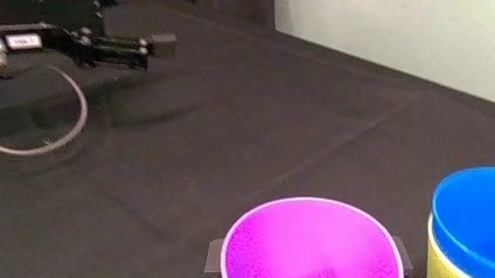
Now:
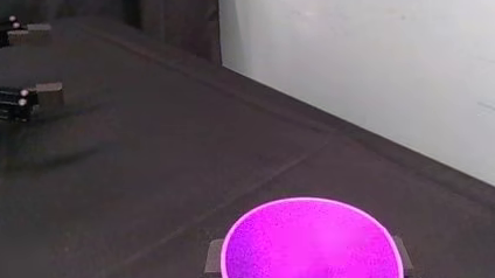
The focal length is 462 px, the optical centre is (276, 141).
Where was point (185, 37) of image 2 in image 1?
[238, 17]
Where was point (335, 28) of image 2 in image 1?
[393, 1]
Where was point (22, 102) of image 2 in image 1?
[143, 50]
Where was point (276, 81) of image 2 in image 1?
hidden
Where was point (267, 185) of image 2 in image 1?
[365, 134]
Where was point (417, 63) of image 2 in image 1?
[480, 31]
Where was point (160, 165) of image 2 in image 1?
[257, 119]
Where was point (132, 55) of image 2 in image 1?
[202, 28]
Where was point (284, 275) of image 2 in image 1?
moved
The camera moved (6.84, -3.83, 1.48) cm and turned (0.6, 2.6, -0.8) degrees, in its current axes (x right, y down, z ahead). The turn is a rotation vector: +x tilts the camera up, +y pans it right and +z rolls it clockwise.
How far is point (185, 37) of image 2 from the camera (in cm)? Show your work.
Same point in image 1: (238, 17)
Lens distortion: small
With the camera's turn undone = (238, 17) rotated by (-0.6, -2.6, 0.8) degrees = (219, 21)
Shift in x = 219 - 185 = 34 px
Pixels from centre = 219 - 276 = -57 px
Depth = (focal length * move right - pixels from centre * move ahead) / shift = (462 * 6.84 - (-57) * 1.48) / 34 = (3160.08 - (-84.36)) / 34 = 3244.44 / 34 = 95.4 cm
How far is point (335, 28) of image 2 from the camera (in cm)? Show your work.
Same point in image 1: (393, 1)
Lens distortion: small
With the camera's turn undone = (393, 1) rotated by (-0.6, -2.6, 0.8) degrees = (372, 9)
Shift in x = 372 - 335 = 37 px
Pixels from centre = 372 - 276 = 96 px
Depth = (focal length * move right - pixels from centre * move ahead) / shift = (462 * 6.84 - 96 * 1.48) / 37 = (3160.08 - 142.08) / 37 = 3018 / 37 = 81.6 cm
